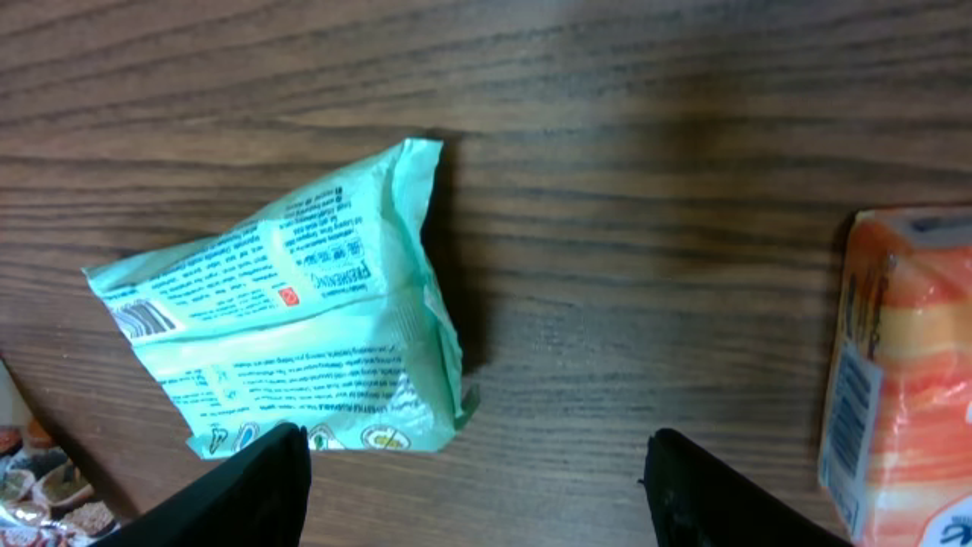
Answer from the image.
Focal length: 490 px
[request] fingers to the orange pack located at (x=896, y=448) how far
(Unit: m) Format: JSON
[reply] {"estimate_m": 0.084}
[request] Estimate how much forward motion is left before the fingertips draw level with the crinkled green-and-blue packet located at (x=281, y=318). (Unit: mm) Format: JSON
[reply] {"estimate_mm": 39}
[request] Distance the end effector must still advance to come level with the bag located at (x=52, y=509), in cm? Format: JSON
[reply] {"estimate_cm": 7.4}
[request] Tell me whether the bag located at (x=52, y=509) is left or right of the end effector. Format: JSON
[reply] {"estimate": "left"}
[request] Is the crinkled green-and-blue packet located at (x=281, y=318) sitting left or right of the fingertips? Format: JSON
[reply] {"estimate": "left"}
